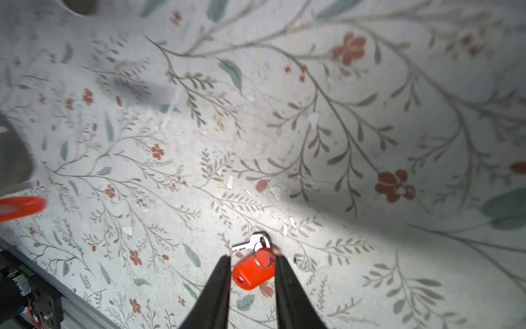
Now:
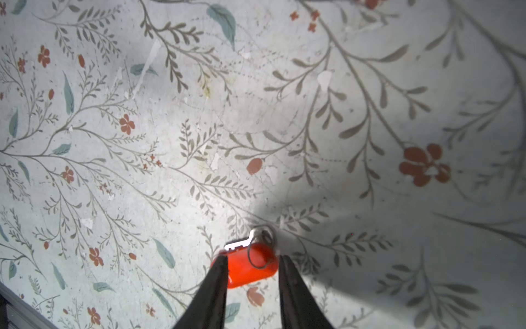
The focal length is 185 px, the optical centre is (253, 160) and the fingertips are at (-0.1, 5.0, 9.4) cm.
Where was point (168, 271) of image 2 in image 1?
[195, 269]
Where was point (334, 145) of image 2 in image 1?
[323, 170]
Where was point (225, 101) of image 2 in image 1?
[236, 134]
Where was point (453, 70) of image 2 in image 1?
[413, 113]
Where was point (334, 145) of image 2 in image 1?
[324, 170]
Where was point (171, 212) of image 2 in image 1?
[196, 222]
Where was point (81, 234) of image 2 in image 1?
[123, 239]
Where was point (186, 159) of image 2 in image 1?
[206, 180]
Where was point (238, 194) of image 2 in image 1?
[249, 208]
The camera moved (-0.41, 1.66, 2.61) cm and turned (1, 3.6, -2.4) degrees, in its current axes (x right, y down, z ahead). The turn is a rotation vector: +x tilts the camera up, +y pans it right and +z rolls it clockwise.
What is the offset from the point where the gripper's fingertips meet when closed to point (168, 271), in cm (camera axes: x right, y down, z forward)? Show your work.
In image 1: (195, 269)
Lens distortion: small
Without the rotation = (195, 269) rotated by (-1, -3.6, 2.4) degrees = (176, 273)
Parallax in x = 176 − 168 = 8 px, too small to triangulate
Depth ≈ 14.1 cm
Right of the camera ≈ -6.5 cm
Down from the camera ≈ 8.0 cm
Offset = (right, down, depth) − fingertips = (-6.5, 8.0, 14.1) − (-0.1, 5.0, 9.4) = (-6.4, 3.0, 4.7) cm
Would closing now pinch that exact spot? no
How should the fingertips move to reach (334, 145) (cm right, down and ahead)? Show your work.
In image 1: (323, 170)
Lens distortion: small
Without the rotation = (323, 170) rotated by (-1, -3.6, 2.4) degrees = (310, 176)
Parallax in y = 176 − 145 = 31 px
Pixels from centre = 176 − 160 = 16 px
Depth = (focal length × move down − pixels from centre × move ahead) / parallax = (185 × 1.66 − 16 × 2.61) / 31 = (307.1 − 41.76) / 31 = 265.34 / 31 = 8.6 cm
Right of the camera = (x − centre x) × depth / focal length = (334 − 253) × 8.6 / 185 = 3.8 cm
Down from the camera = (y − centre y) × depth / focal length = (145 − 160) × 8.6 / 185 = -0.7 cm
Offset = (right, down, depth) − fingertips = (3.8, -0.7, 8.6) − (-0.1, 5.0, 9.4) = (3.9, -5.7, -0.8) cm
Would closing now pinch that exact spot? no
